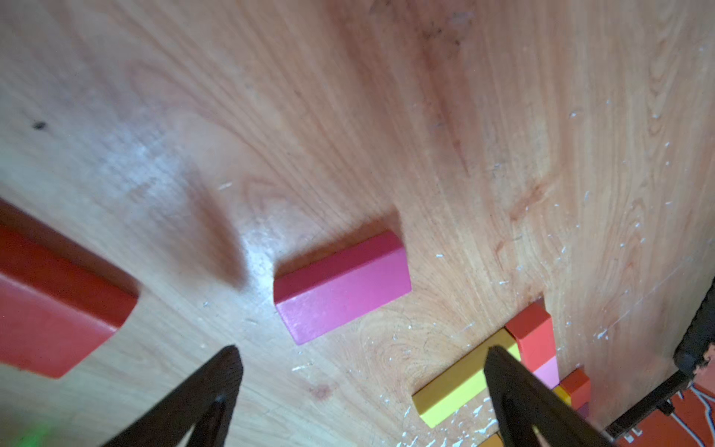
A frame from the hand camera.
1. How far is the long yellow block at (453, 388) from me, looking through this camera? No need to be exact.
187mm.
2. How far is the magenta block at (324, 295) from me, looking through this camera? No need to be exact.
108mm.
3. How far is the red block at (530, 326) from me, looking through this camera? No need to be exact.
189mm.
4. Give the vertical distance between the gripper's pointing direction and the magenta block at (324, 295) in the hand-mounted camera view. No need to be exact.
Up: 11mm.
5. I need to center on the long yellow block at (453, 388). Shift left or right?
Right.
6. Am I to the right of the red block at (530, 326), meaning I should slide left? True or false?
False.
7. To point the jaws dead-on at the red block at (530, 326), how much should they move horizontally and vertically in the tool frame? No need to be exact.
Right: 127mm; down: 67mm.
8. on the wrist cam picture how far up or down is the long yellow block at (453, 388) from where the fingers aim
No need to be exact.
Down: 104mm.
